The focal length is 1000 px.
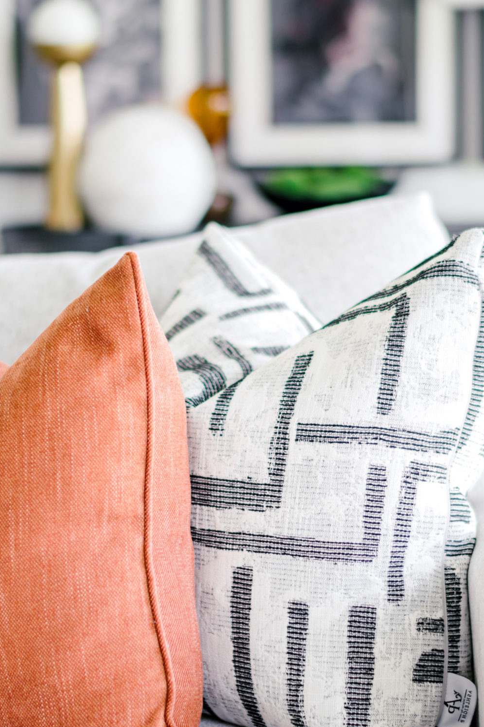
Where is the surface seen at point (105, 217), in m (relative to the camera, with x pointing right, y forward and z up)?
(-0.29, 2.13, 0.31)

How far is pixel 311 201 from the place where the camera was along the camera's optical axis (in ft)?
6.98

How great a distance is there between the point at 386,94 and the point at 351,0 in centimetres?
23

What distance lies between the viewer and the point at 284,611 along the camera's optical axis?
31.8 inches

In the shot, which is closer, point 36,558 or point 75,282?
point 36,558

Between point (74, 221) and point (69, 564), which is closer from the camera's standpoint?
point (69, 564)

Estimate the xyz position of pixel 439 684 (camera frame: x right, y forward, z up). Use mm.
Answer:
(160, 802, -260)

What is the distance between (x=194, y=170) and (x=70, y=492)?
145 cm

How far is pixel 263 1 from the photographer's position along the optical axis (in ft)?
7.83

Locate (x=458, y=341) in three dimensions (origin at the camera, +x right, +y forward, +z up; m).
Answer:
(0.18, 0.82, 0.02)

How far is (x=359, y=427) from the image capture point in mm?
810

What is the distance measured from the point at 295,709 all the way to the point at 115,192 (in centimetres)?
147

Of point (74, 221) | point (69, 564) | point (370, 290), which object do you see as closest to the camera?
point (69, 564)

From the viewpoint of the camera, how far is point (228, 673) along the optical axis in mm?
842

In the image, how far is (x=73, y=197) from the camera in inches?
88.8

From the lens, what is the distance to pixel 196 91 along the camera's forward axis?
7.70ft

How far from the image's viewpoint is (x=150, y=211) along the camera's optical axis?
6.88 ft

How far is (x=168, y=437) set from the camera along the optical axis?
0.81 meters

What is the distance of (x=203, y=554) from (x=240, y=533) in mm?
44

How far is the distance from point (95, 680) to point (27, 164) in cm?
189

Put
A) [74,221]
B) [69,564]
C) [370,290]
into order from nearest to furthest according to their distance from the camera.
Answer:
[69,564] → [370,290] → [74,221]

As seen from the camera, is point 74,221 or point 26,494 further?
point 74,221

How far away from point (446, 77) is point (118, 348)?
5.98 ft
